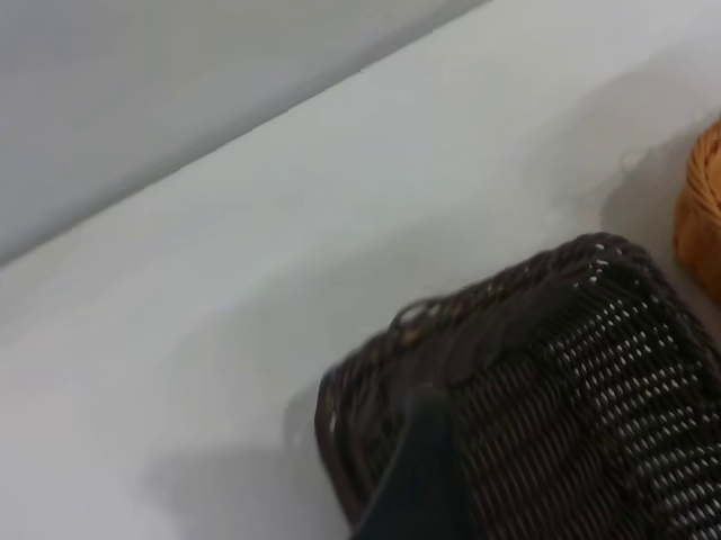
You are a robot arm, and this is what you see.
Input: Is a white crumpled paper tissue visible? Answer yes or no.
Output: no
Input: Point (x=186, y=232) is how far from the camera?
Output: It's roughly 44.1 cm from the lens.
